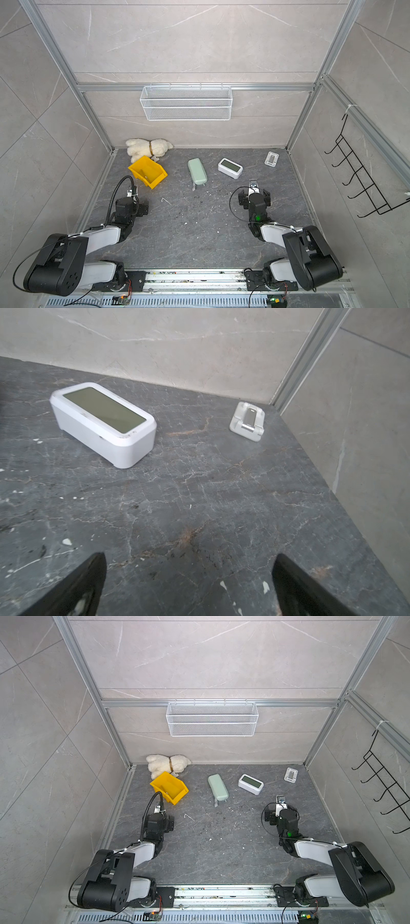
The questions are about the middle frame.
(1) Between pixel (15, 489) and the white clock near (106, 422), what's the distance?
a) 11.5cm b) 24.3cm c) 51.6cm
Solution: a
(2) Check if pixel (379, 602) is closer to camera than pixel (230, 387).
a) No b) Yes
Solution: b
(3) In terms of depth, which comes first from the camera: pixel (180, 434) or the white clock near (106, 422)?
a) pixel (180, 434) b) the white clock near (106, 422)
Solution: b
